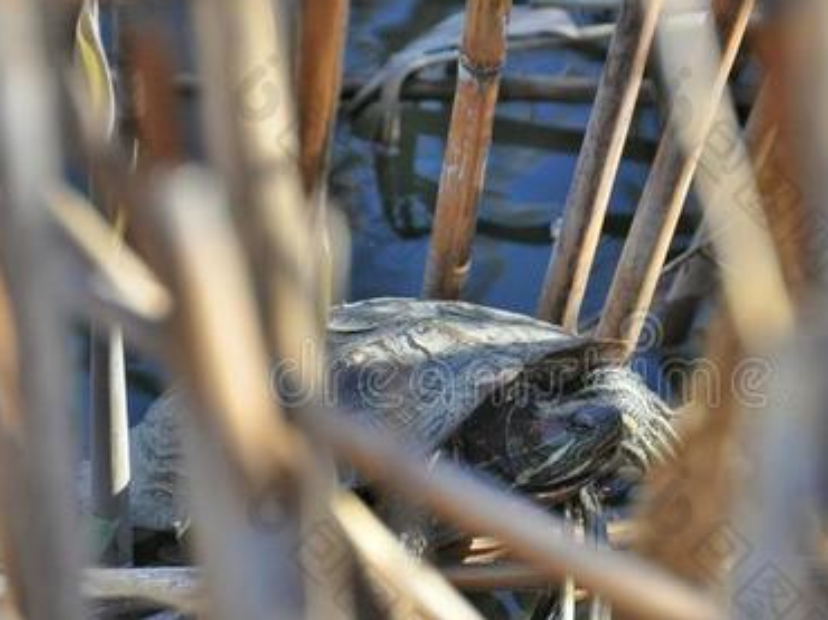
camera-to-turtle @ <457, 401> distance (centimeters) = 94
camera range to the bamboo-like stalk @ <672, 184> (centimeters) = 87
the turtle @ <457, 401> to the bamboo-like stalk @ <672, 184> dist (centimeters) = 13
